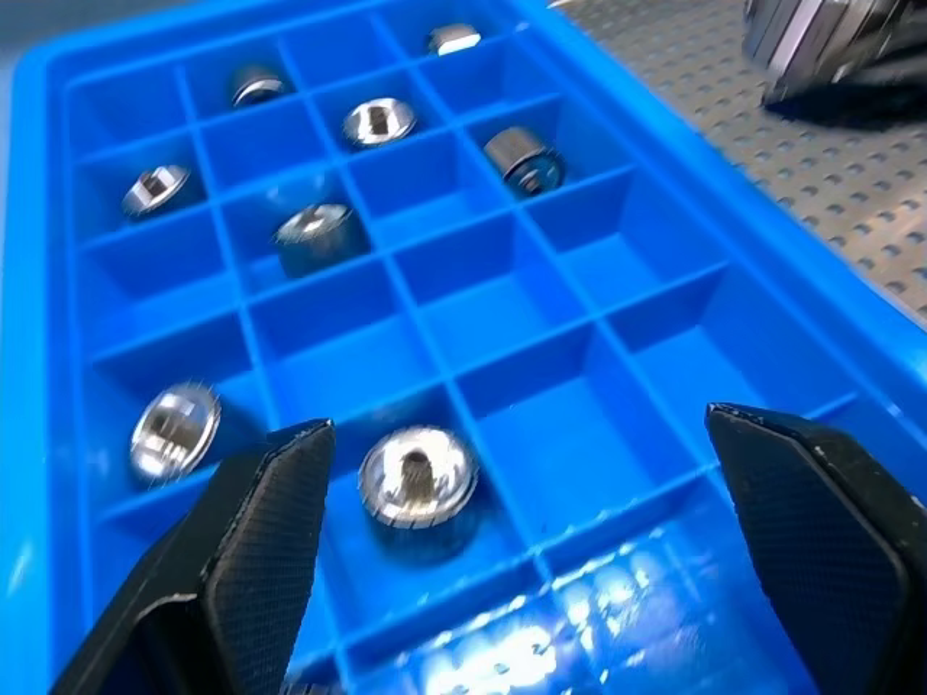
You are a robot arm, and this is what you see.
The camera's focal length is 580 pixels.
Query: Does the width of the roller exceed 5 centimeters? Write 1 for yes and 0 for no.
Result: 0
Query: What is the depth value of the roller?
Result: 15.9 centimeters
